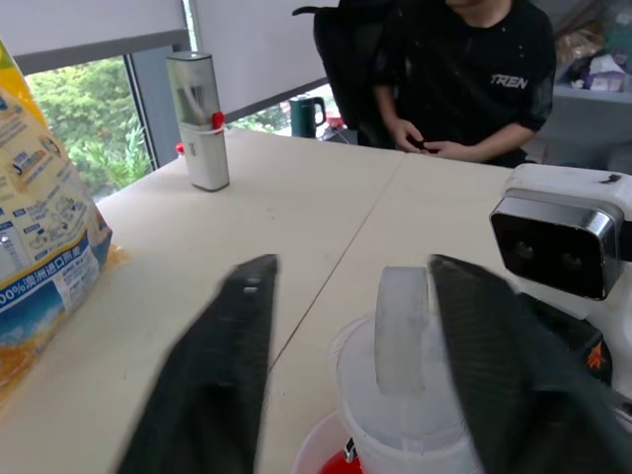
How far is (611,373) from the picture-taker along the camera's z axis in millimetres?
164

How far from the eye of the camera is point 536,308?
0.558 ft

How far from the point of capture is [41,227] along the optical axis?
29.9cm

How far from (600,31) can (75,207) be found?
5.018 feet

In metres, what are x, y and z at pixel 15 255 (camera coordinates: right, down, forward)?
(-0.222, 0.013, 0.281)

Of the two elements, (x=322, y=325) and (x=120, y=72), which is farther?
(x=120, y=72)

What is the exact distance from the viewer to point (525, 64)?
88.9 centimetres

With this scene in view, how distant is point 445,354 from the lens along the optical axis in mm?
89

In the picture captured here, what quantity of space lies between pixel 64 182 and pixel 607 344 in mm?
407

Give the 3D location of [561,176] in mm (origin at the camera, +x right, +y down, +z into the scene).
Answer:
(91, -23, 146)

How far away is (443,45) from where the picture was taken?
0.906 metres

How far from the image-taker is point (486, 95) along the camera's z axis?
922 millimetres

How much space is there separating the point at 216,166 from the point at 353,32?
62.9cm

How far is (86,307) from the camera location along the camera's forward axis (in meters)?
0.376

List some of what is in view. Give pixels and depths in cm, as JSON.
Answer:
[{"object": "person", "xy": [464, 69], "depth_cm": 90.9}]

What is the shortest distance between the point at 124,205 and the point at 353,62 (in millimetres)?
705

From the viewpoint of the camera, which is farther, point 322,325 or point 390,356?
point 322,325

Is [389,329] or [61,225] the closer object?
[389,329]
